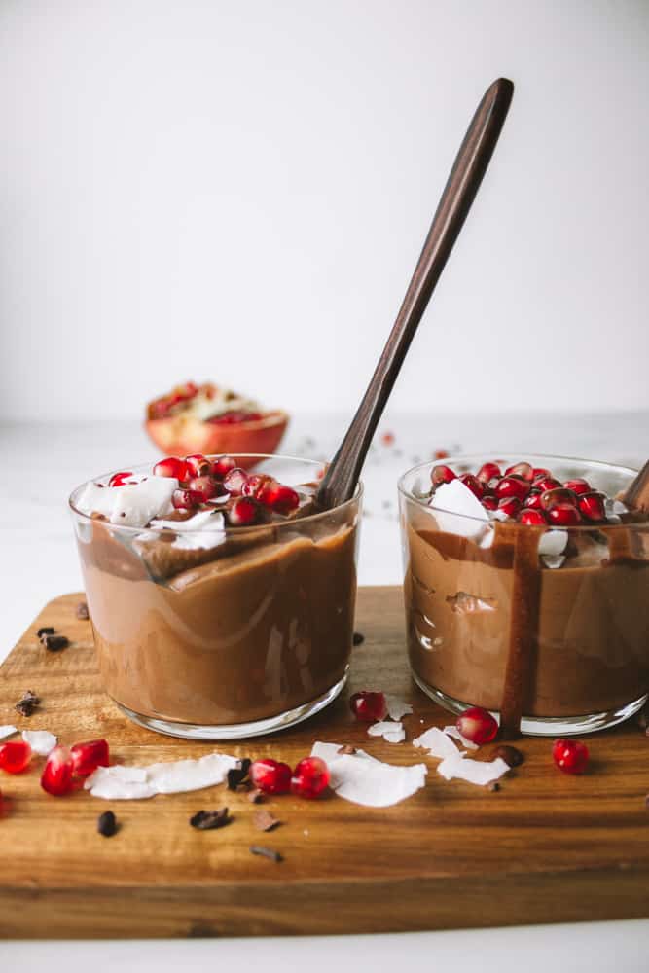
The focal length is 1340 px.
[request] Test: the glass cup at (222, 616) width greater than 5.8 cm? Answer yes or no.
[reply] yes
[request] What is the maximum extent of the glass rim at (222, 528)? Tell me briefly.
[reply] Best guess, 8.2 cm.
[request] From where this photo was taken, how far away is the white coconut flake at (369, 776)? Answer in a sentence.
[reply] It's roughly 37.1 cm from the lens.
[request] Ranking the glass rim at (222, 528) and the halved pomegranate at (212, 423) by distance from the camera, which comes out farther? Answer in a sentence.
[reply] The halved pomegranate is the more distant one.
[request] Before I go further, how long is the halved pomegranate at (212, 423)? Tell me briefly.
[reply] About 7.6 cm.
